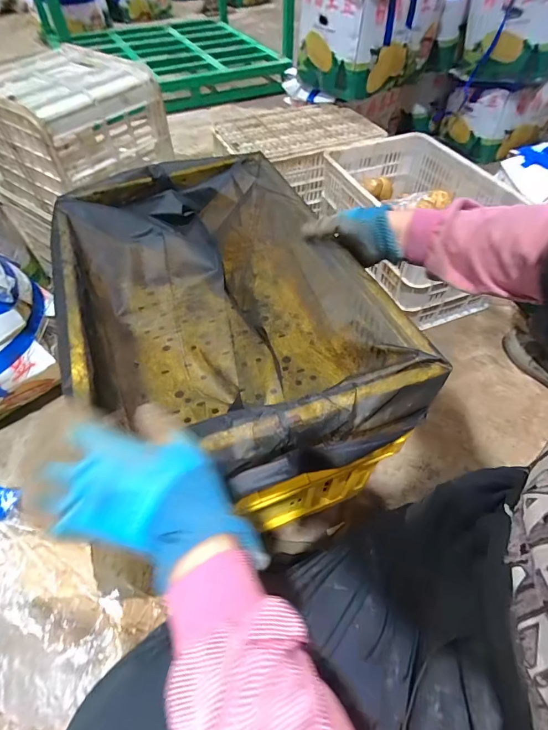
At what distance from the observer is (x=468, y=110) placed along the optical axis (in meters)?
1.584

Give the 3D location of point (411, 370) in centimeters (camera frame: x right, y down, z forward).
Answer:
(15.5, 0.6, 42.2)

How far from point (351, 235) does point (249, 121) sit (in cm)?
105.0

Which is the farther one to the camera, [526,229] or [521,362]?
[521,362]

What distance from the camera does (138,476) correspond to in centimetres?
26.6

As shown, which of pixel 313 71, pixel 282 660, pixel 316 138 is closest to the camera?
pixel 282 660

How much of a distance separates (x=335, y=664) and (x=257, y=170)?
0.762 metres

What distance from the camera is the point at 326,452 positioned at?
1.407 ft

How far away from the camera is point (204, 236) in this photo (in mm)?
690

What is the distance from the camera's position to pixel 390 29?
1.252m

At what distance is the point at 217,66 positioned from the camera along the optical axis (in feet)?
7.265

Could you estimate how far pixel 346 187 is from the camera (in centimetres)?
104.9

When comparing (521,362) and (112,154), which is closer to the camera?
(112,154)

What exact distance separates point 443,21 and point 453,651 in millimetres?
1942

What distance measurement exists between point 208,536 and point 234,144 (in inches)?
49.74

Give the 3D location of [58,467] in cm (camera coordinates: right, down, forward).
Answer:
(-15.7, 7.4, 27.2)

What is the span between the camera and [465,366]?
991 mm

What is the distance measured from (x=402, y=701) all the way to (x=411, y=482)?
1.899 feet

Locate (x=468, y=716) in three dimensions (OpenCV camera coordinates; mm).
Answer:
(130, 235, 250)

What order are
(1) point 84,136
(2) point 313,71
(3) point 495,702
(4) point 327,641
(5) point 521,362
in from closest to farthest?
1. (3) point 495,702
2. (4) point 327,641
3. (1) point 84,136
4. (5) point 521,362
5. (2) point 313,71

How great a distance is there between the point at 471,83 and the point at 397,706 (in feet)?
6.408

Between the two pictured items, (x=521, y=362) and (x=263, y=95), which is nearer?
(x=521, y=362)

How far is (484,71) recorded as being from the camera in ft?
4.636
